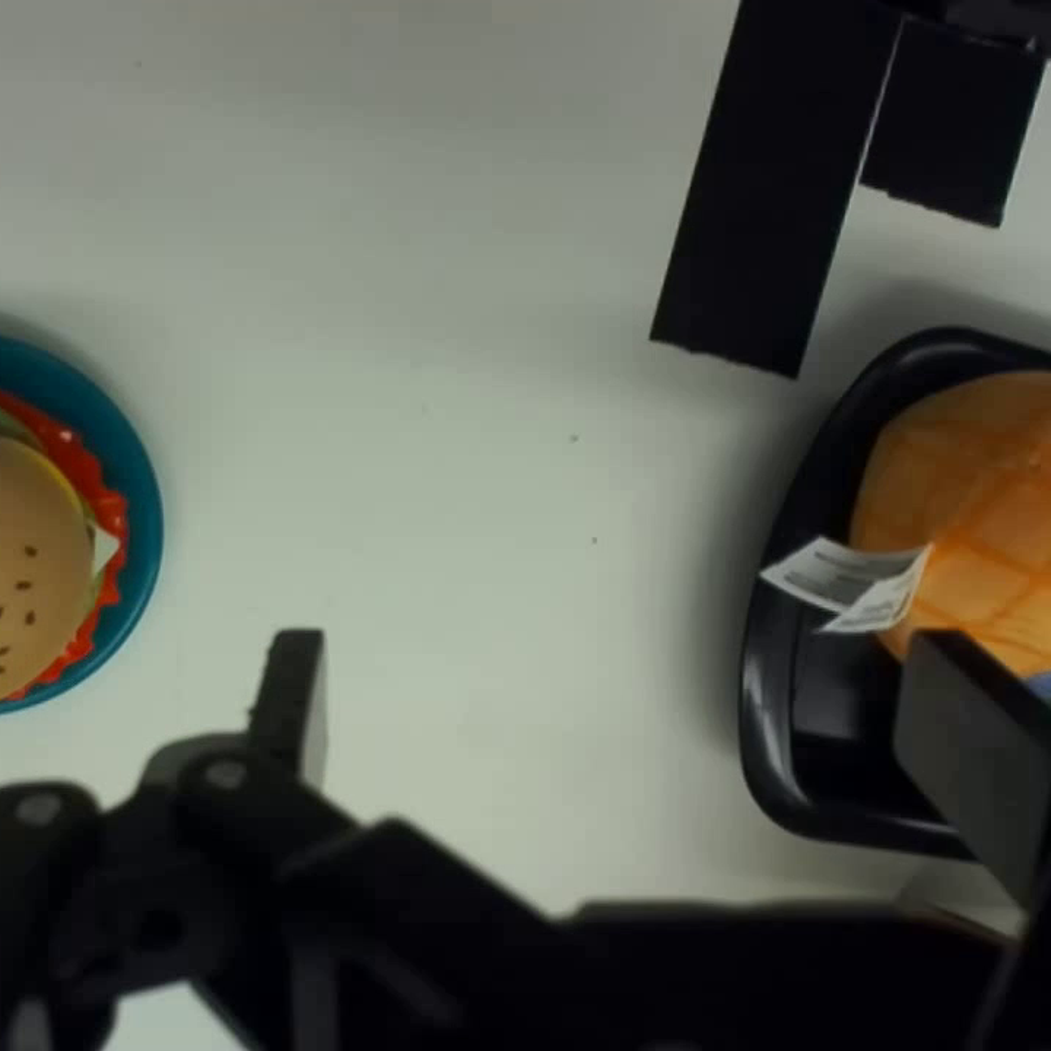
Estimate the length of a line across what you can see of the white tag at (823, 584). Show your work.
Actual size: about 3.4 cm
Edge pixels: (763, 580), (916, 592)
Size in pixels = sqrt((916 - 763)^2 + (592 - 580)^2) = 153 px
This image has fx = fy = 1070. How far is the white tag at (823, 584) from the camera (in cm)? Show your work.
Distance = focal length * actual size / size in pixels = 1070 * 3.4 / 153 = 23.8 cm
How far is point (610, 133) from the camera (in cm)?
30.0
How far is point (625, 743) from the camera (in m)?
0.339
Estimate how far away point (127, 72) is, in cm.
27.1
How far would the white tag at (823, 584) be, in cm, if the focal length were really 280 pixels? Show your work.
Distance = focal length * actual size / size in pixels = 280 * 3.4 / 153 = 6.2 cm
